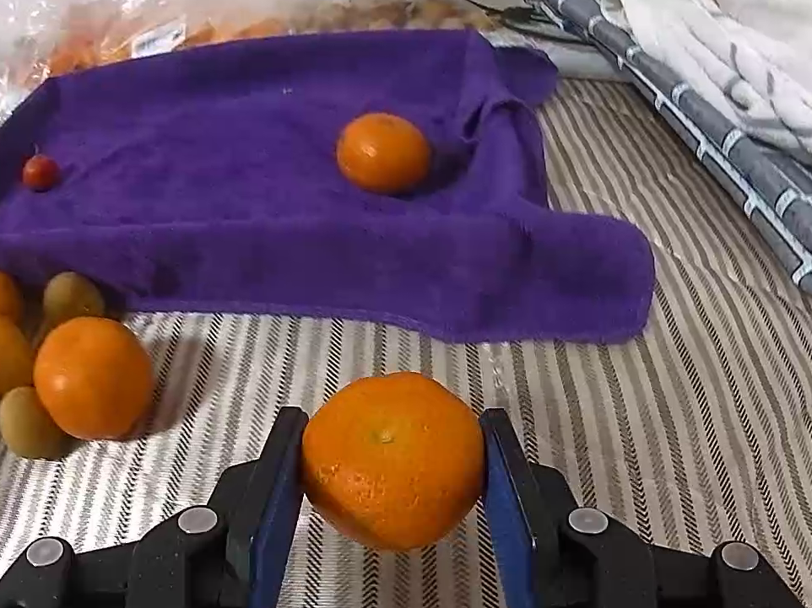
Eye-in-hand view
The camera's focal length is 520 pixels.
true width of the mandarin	4.3 centimetres
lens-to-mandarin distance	21.5 centimetres
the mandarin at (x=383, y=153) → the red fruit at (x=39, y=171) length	21.7 centimetres
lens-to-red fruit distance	25.9 centimetres
